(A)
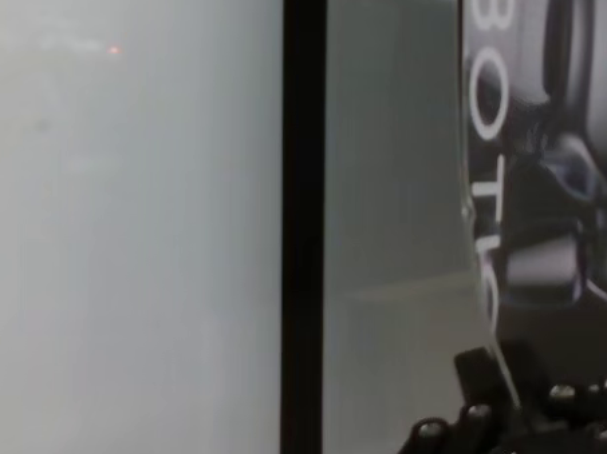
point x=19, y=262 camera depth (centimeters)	18.6
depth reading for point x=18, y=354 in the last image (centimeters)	18.8
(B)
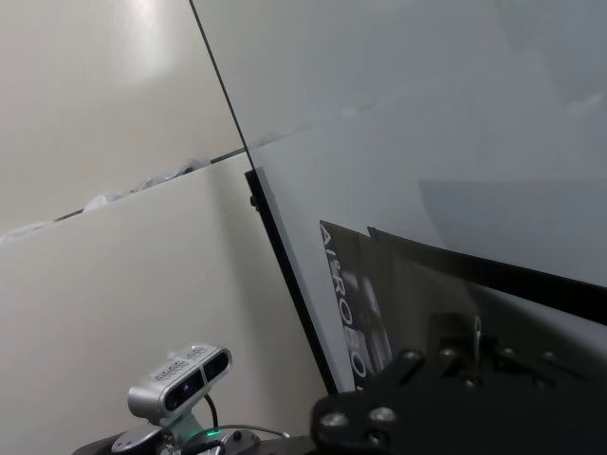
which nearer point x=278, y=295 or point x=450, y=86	point x=450, y=86
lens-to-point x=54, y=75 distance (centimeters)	119.1
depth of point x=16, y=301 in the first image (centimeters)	18.6
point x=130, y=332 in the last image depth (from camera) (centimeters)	109.7
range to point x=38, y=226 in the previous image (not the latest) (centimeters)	18.7
